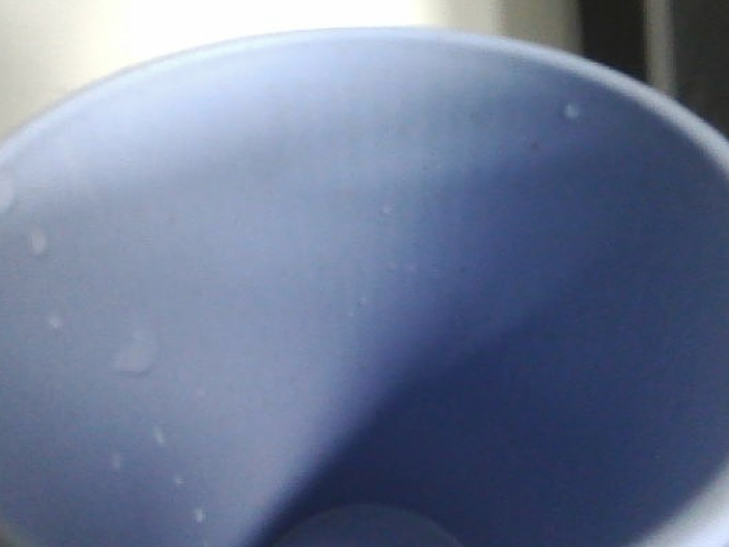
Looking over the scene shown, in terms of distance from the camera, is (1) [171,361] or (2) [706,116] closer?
(1) [171,361]

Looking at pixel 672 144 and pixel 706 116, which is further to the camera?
pixel 706 116

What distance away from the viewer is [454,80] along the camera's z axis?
0.106 meters

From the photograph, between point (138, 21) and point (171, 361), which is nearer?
point (171, 361)

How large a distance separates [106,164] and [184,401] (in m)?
0.042

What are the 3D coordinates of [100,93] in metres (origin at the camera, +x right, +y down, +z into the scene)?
(-0.037, -0.026, 0.097)

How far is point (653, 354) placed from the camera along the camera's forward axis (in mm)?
91

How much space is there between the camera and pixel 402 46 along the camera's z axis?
0.349 ft

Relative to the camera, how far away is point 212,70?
105 mm

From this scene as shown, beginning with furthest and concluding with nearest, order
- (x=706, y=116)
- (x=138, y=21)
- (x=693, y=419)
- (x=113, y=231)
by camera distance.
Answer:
(x=138, y=21)
(x=706, y=116)
(x=113, y=231)
(x=693, y=419)

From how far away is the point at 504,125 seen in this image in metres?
0.106

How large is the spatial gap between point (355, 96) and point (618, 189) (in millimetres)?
44

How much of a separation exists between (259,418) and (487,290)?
0.050m

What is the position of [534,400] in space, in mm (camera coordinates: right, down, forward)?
(30, 22, 120)

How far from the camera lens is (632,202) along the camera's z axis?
9.6 centimetres

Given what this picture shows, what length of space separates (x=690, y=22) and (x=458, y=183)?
17.9 cm

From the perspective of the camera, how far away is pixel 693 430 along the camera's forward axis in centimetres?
7.7

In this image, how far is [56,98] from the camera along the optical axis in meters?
0.349

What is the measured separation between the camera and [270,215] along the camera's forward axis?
119mm

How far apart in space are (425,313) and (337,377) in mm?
23

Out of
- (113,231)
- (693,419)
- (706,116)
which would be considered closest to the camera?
(693,419)

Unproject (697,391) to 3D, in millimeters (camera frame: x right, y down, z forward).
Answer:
(38, 14, 79)
